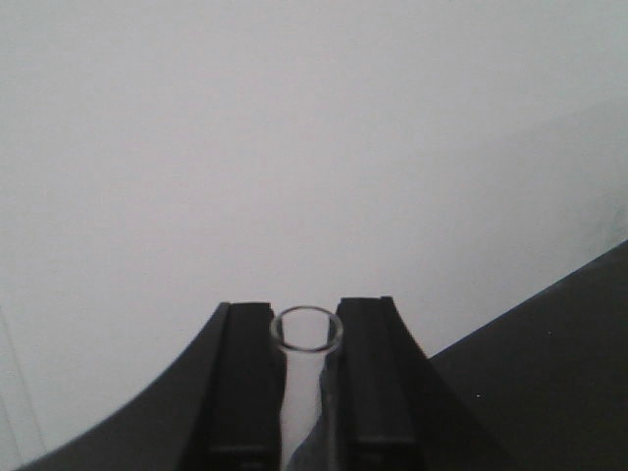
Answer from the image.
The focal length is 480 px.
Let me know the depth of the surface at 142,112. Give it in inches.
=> 25.6 in, roughly.
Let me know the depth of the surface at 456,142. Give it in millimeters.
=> That's 990 mm.
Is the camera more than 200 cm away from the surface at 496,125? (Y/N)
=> N.
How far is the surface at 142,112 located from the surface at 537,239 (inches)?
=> About 36.6 in.
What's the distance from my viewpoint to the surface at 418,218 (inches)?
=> Estimated at 36.7 in.
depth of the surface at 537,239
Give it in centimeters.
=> Maybe 114.4 cm.
